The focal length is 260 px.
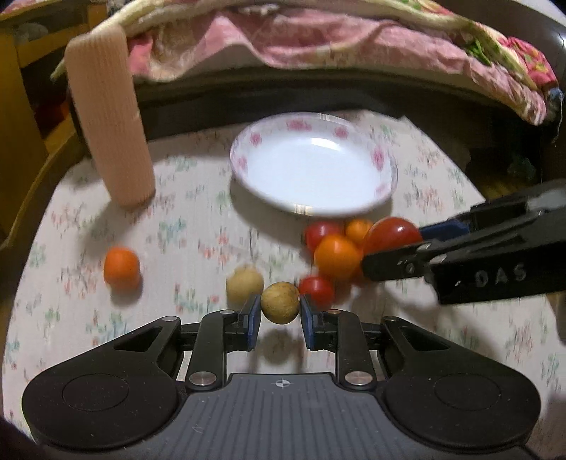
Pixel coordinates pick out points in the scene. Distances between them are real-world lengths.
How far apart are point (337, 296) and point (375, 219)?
0.10 m

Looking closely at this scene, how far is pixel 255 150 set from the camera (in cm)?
29.8

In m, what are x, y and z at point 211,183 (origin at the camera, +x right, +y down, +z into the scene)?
(-0.079, -0.062, 0.284)

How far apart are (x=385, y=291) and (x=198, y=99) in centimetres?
31.8

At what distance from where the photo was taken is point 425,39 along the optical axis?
0.35 m

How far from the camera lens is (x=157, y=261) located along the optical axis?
0.22m

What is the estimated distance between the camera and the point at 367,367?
0.06m

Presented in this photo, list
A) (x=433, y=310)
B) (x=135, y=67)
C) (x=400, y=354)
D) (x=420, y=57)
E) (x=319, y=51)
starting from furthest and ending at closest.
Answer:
(x=420, y=57) → (x=319, y=51) → (x=135, y=67) → (x=433, y=310) → (x=400, y=354)

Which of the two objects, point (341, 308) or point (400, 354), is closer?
point (400, 354)

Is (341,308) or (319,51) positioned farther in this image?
(319,51)

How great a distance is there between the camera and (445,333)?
18.4 cm

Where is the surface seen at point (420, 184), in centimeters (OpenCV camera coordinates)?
(17.6, -6.9, 30.1)

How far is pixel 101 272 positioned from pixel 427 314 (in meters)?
0.29

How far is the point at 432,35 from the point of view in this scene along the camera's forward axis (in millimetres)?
389

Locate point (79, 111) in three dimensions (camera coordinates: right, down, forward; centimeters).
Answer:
(-17.5, -11.0, 15.8)

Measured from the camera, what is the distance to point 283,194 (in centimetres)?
26.6

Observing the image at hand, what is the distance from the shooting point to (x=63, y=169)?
0.32 m

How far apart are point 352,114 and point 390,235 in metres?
0.30

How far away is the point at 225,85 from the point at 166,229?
0.728ft

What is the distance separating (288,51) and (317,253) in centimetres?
27.6

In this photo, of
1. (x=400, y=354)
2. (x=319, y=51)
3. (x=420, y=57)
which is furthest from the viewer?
(x=420, y=57)

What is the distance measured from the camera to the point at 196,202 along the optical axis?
10.39 inches
